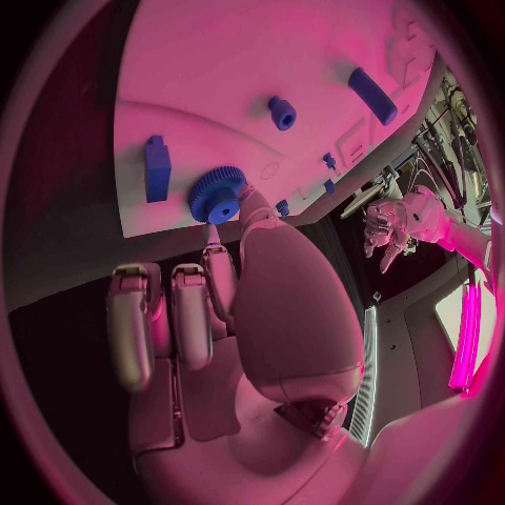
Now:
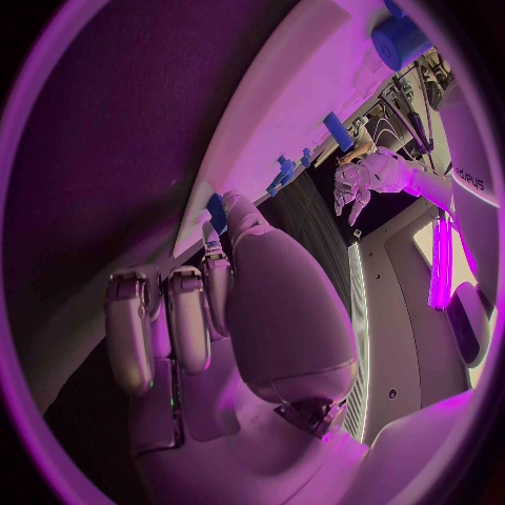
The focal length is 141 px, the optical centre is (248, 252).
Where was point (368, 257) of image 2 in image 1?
[385, 324]
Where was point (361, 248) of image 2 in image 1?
[379, 313]
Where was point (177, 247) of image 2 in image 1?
[123, 220]
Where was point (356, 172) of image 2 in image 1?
[392, 209]
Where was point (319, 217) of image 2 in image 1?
[339, 272]
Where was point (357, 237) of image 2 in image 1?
[376, 300]
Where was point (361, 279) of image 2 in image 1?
[375, 346]
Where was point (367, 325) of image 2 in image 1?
[374, 398]
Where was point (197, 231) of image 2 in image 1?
[154, 210]
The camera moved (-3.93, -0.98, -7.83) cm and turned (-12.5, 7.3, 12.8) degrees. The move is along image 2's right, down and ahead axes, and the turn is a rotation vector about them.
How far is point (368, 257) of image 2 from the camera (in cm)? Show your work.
In image 1: (385, 324)
Lens distortion: too large to triangulate
Depth ≈ 201.1 cm
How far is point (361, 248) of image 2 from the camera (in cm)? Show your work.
In image 1: (379, 313)
Lens distortion: too large to triangulate
Depth ≈ 229.9 cm
